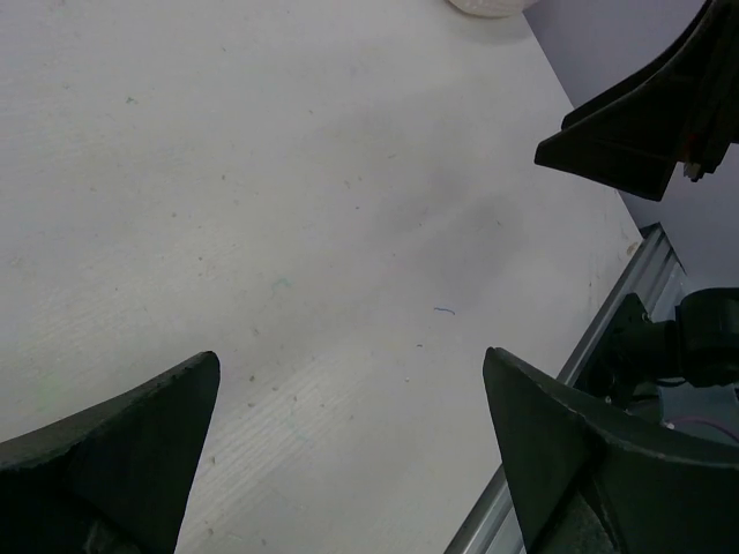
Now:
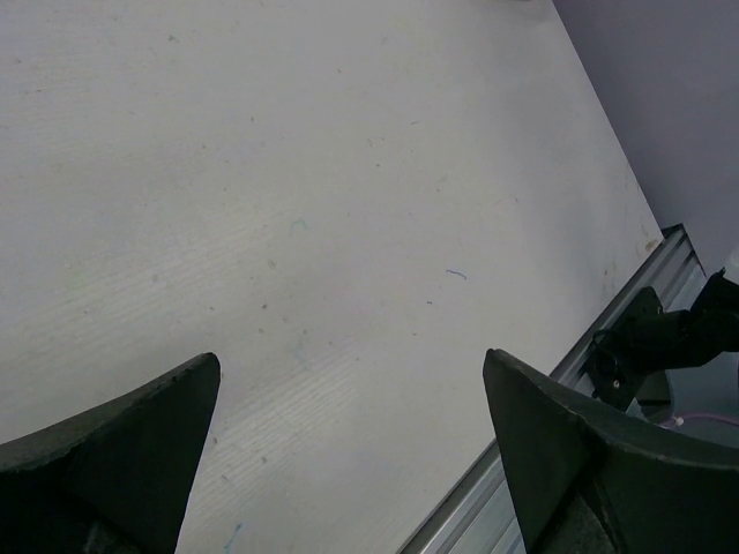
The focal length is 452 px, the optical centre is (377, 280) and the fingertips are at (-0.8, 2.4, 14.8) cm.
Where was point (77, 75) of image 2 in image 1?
[30, 156]
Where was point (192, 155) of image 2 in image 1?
[162, 226]
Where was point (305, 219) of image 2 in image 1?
[287, 277]
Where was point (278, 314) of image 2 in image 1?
[267, 384]
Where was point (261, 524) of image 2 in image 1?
out of view
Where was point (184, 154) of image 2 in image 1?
[153, 226]
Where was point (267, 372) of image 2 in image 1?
[260, 447]
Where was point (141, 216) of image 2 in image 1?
[113, 302]
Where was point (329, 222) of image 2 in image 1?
[312, 276]
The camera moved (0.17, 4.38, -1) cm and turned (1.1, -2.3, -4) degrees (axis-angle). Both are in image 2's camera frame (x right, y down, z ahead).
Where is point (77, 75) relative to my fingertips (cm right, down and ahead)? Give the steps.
Same point in image 1: (30, 156)
Lens distortion: small
Corrected for the turn = (30, 156) rotated by (-1.1, 2.3, 4) degrees = (68, 146)
Disparity in y = 146 − 75 = 71 px
Pixels from centre = 146 − 280 = -134 px
Depth = (focal length × move down − pixels from centre × move ahead) ÷ disparity = (452 × 4.38 − (-134) × (-1)) ÷ 71 = (1979.76 − 134) ÷ 71 = 1845.76 ÷ 71 = 26.0 cm
Right of the camera ≈ -17.5 cm
Down from the camera ≈ -12.0 cm
Offset = (right, down, depth) − fingertips = (-17.5, -12.0, 26.0) − (-0.8, 2.4, 14.8) = (-16.7, -14.4, 11.2) cm
Would the fingertips close on that exact spot? no
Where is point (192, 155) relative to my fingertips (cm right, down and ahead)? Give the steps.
Same point in image 1: (162, 226)
Lens distortion: small
Corrected for the turn = (162, 226) rotated by (-1.1, 2.3, 4) degrees = (188, 222)
Disparity in y = 222 − 155 = 67 px
Pixels from centre = 222 − 280 = -58 px
Depth = (focal length × move down − pixels from centre × move ahead) ÷ disparity = (452 × 4.38 − (-58) × (-1)) ÷ 67 = (1979.76 − 58) ÷ 67 = 1921.76 ÷ 67 = 28.7 cm
Right of the camera ≈ -11.9 cm
Down from the camera ≈ -8.1 cm
Offset = (right, down, depth) − fingertips = (-11.9, -8.1, 28.7) − (-0.8, 2.4, 14.8) = (-11.1, -10.5, 13.9) cm
Would the fingertips close on that exact spot? no
